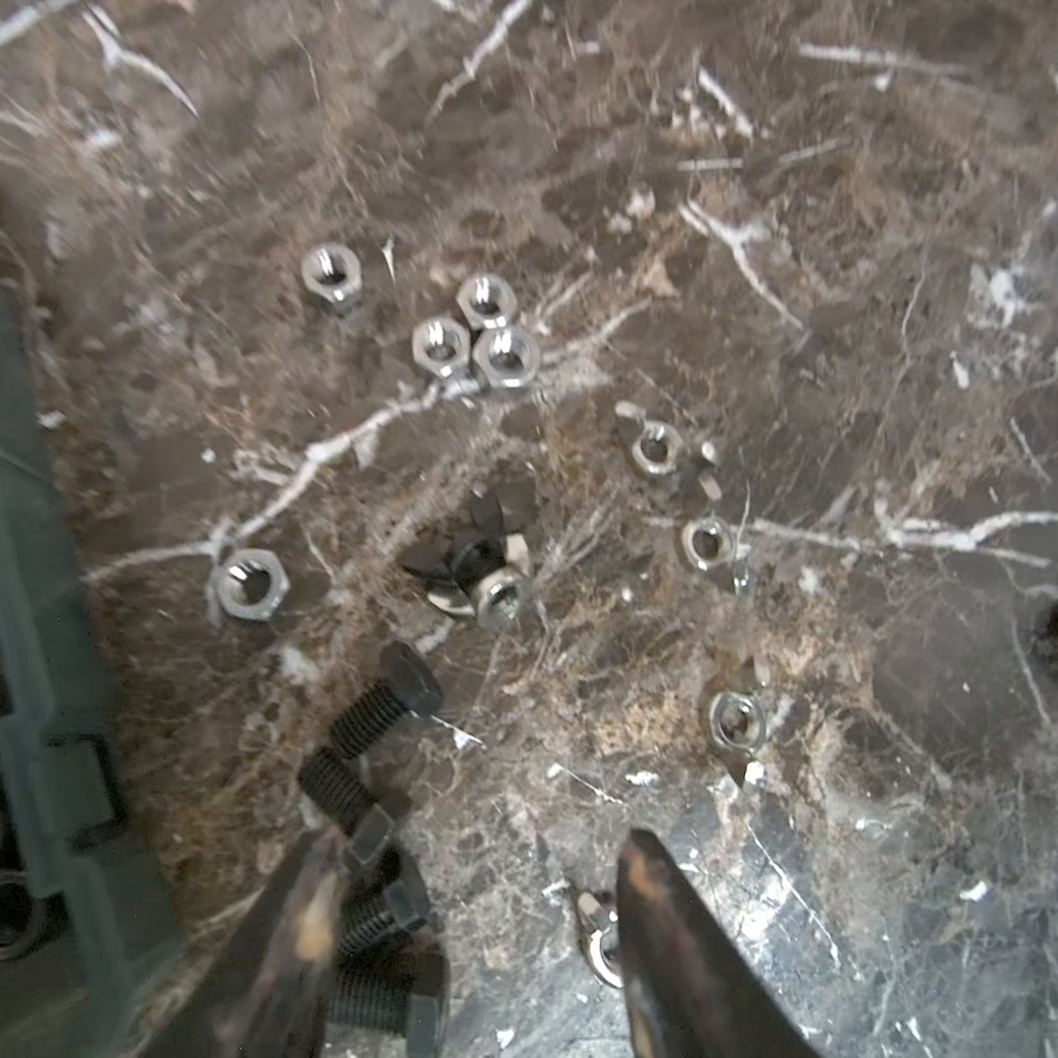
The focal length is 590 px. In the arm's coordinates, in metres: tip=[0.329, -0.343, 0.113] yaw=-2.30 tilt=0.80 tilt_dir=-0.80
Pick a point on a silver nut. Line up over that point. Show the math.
Silver nut: pixel (251, 582)
Spot straight below the gripper: (457, 800)
Error right in the picture ≈ -0.070 m
Error up in the picture ≈ 0.063 m
Picture right, in the arm's axes = (cos(yaw), sin(yaw)) = (cos(-2.30), sin(-2.30)) = (-0.666, -0.746)
Picture up, in the arm's axes = (-sin(yaw), cos(yaw)) = (0.746, -0.666)
Move = error right × picture right + error up × picture up = -0.070 × (-0.666, -0.746) + 0.063 × (0.746, -0.666) = (0.094, 0.010) m
New position = tip + move = (0.329, -0.343) + (0.094, 0.010) = (0.423, -0.333) m
Length of the move = √(0.094² + 0.010²) = 0.095 m
Lined up before moving (within 0.02 m)? 0.095 ≥ 0.02, so no
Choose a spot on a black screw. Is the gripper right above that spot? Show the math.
Black screw: pixel (405, 692)
Spot straight below the gripper: (457, 800)
Error right in the picture ≈ -0.017 m
Error up in the picture ≈ 0.029 m
Picture right, in the arm's axes = (cos(yaw), sin(yaw)) = (cos(-2.30), sin(-2.30)) = (-0.666, -0.746)
Picture up, in the arm's axes = (-sin(yaw), cos(yaw)) = (0.746, -0.666)
Move = error right × picture right + error up × picture up = -0.017 × (-0.666, -0.746) + 0.029 × (0.746, -0.666) = (0.033, -0.007) m
New position = tip + move = (0.329, -0.343) + (0.033, -0.007) = (0.362, -0.350) m
Length of the move = √(0.033² + (-0.007)²) = 0.034 m
Lined up (within 0.02 m)? 0.034 ≥ 0.02, so no
